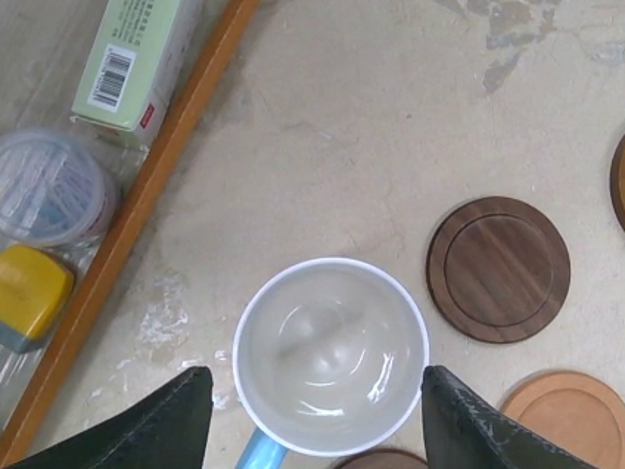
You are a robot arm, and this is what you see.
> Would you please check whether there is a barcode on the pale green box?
Yes, there is a barcode on the pale green box.
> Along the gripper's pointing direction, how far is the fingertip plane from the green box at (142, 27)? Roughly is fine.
21 centimeters
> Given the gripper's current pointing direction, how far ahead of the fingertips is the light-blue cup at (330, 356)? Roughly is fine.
11 centimeters
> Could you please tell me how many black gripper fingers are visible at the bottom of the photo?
There are two black gripper fingers visible.
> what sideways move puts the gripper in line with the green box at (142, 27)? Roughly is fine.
10 centimeters left
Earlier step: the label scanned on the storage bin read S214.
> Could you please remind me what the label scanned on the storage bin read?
The label on the storage bin read S214.
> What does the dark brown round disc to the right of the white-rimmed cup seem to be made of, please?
It seems to be wood.
